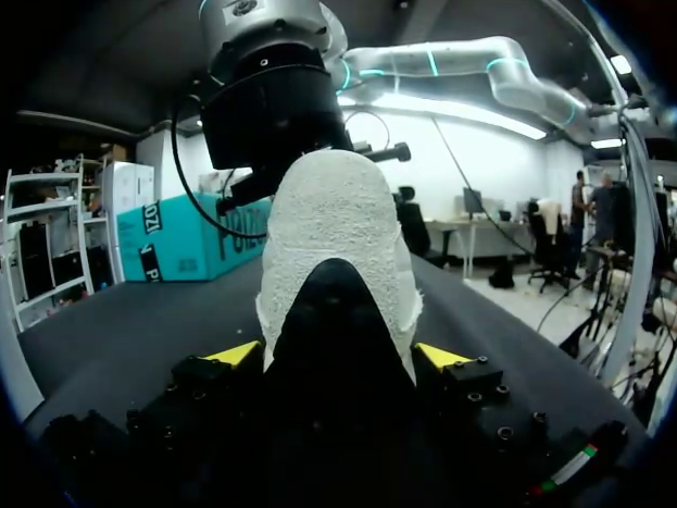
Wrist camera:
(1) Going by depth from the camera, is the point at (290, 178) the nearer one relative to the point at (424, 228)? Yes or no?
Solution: Yes
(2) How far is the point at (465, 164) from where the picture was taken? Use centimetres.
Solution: 307.3 centimeters
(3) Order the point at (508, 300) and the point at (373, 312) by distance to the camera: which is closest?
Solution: The point at (373, 312)
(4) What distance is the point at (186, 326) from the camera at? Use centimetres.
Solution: 18.8 centimeters
